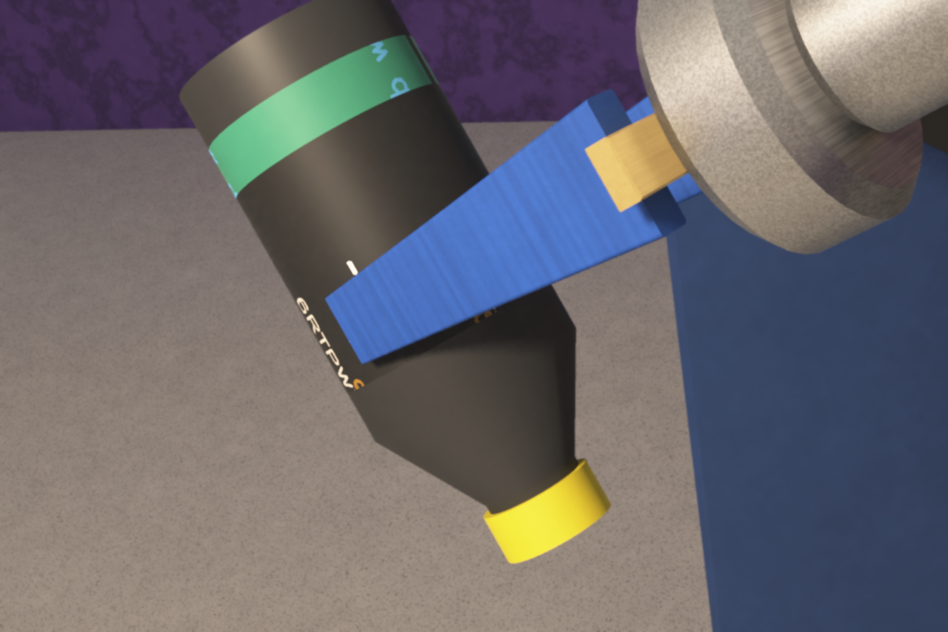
<question>From this vantage point, how far off is pixel column 581, row 394? Report lengths in metres.</question>
<answer>2.39 m</answer>
<question>From this vantage point, how far off is pixel column 96, row 232? Report lengths in metres.</question>
<answer>3.40 m</answer>
<question>From this vantage point, how far off is the bottle at column 340, row 197? Report lengths in metres.</question>
<answer>0.36 m</answer>
<question>From this vantage point, how far off is pixel column 82, row 89? Report lengths in metres.</question>
<answer>4.07 m</answer>
